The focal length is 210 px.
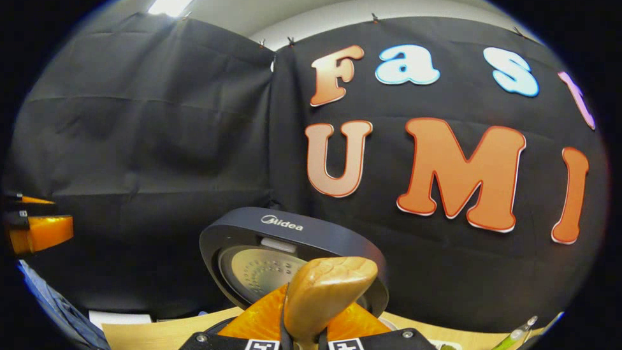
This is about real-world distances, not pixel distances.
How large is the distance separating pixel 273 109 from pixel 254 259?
0.93m

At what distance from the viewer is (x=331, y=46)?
78.3 cm

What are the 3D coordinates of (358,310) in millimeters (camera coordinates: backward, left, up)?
(-92, -29, -88)

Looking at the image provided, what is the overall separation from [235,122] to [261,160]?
254 millimetres

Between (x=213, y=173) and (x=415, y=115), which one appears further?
(x=213, y=173)

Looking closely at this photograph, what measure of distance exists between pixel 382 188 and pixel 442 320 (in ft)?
1.83

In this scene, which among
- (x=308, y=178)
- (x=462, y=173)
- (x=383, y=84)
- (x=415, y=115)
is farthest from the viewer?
(x=308, y=178)

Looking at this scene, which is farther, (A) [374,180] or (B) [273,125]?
(B) [273,125]

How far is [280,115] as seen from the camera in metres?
0.96

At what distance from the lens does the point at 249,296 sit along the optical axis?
23.2cm

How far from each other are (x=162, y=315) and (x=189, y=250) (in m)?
0.44

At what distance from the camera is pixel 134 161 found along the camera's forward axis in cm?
57.4

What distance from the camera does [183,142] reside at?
0.74 meters

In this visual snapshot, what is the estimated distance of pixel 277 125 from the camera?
0.96 meters

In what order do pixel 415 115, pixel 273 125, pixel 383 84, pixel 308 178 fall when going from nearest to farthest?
pixel 415 115
pixel 383 84
pixel 308 178
pixel 273 125

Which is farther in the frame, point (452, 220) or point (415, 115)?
point (415, 115)

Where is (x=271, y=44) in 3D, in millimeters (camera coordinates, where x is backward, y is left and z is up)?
(-1139, 258, 1047)

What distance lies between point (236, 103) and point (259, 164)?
14.83 inches

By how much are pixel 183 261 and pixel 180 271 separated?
0.06 metres

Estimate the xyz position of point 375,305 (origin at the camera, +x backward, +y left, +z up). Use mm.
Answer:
(-145, -61, -133)

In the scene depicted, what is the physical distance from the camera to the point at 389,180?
59.6cm

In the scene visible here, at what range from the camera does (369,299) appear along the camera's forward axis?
0.472 ft

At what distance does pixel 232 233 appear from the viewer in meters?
0.15
